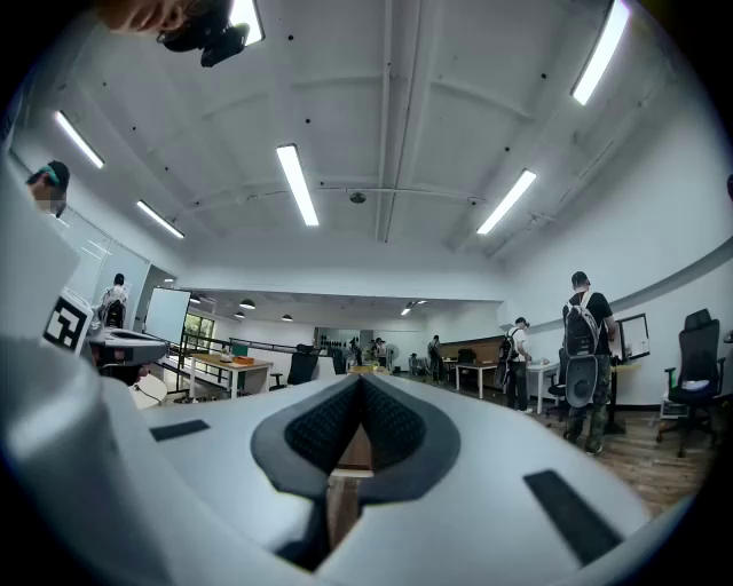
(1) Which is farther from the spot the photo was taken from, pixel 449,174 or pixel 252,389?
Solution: pixel 252,389
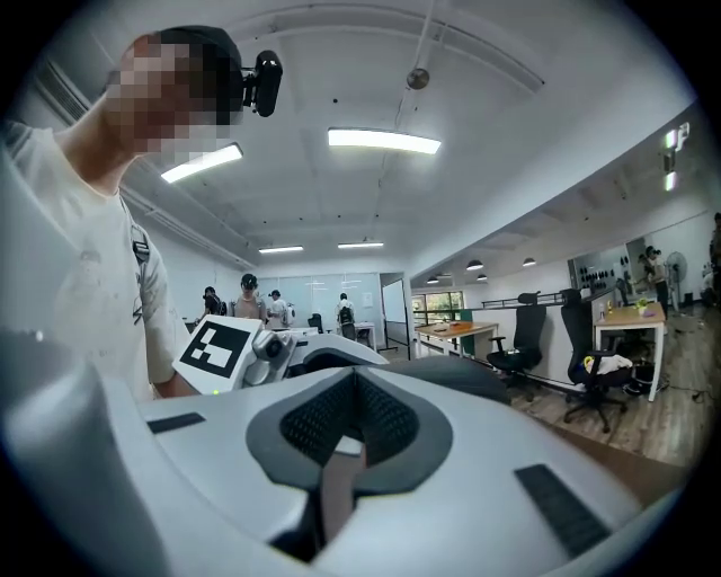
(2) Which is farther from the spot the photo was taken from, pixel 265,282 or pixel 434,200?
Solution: pixel 265,282
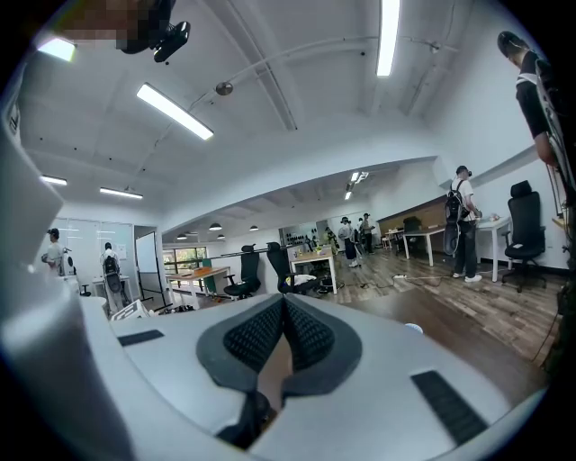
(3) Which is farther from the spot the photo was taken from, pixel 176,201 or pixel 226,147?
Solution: pixel 176,201
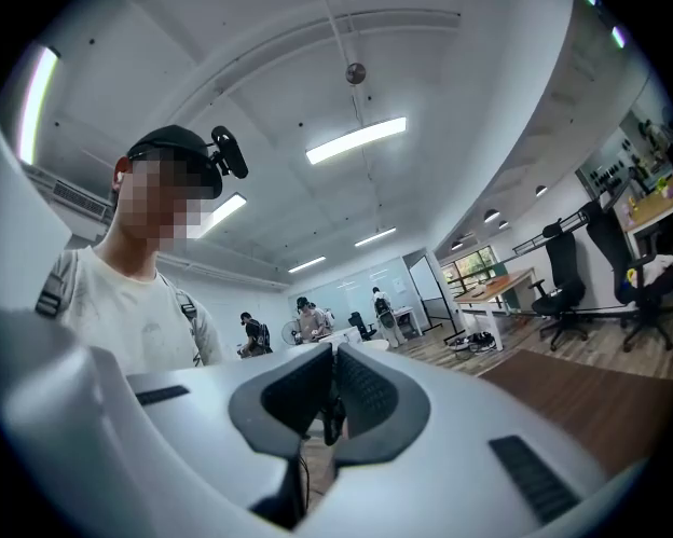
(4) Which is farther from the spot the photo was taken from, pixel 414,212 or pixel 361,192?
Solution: pixel 414,212
